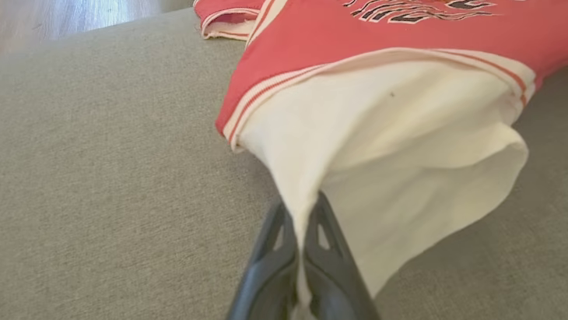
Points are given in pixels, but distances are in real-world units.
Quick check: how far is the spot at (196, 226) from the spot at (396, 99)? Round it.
It comes to 0.12 m.
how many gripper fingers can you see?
There are two gripper fingers in view.
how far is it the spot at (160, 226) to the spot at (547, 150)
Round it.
Looks like 0.21 m.
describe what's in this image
A gripper is pinching the white part of a red and white garment with a dark graphic, which is lying on a grey surface.
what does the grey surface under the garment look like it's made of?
It looks like woven fabric upholstery.
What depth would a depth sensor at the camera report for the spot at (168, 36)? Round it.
The depth is 0.34 m.
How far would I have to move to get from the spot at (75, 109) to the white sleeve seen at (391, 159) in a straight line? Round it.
~0.24 m
